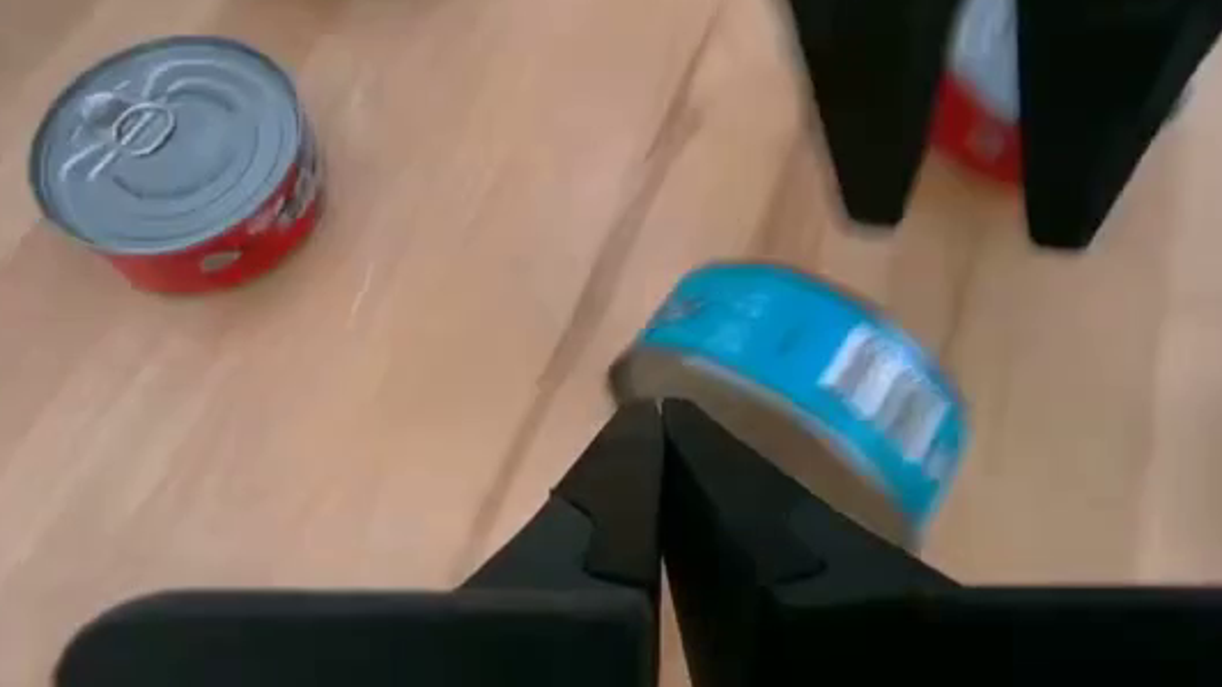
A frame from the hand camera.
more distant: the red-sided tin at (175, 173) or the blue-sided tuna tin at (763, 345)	the red-sided tin
